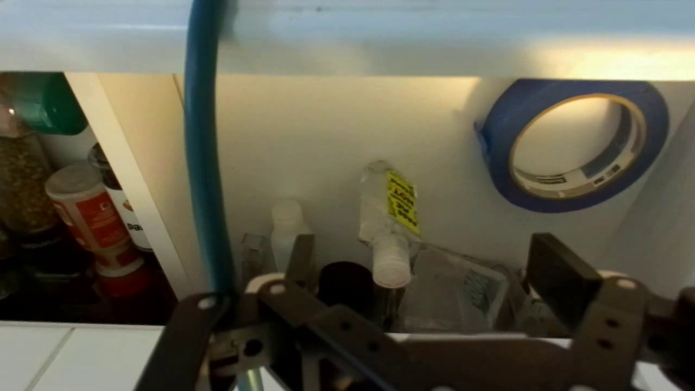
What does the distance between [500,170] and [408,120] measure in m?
0.071

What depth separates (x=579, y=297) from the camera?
0.411 ft

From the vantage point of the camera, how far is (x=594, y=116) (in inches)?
10.66

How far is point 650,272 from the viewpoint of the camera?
0.971 feet

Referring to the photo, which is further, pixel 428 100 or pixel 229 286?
pixel 428 100

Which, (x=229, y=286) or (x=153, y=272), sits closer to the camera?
(x=229, y=286)

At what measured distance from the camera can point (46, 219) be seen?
0.302 metres

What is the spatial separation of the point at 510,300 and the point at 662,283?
11.4 cm

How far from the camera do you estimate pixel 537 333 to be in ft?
1.160

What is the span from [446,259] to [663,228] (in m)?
0.157

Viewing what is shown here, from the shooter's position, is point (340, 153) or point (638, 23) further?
point (340, 153)

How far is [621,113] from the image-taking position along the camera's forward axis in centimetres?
26.6

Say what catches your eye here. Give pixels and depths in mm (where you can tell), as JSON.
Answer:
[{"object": "smaller whitish bottle", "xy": [287, 231], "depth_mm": 310}, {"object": "clear bottle", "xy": [376, 203]}, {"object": "blue tape roll", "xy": [575, 147], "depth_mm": 286}]

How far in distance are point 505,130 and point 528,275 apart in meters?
0.114

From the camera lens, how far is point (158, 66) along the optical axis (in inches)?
5.10

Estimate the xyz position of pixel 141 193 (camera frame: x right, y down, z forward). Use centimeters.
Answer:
(-12.4, -0.3, 23.7)

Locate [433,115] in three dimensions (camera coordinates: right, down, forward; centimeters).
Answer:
(5.7, -5.7, 27.4)

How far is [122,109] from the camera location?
0.690 ft
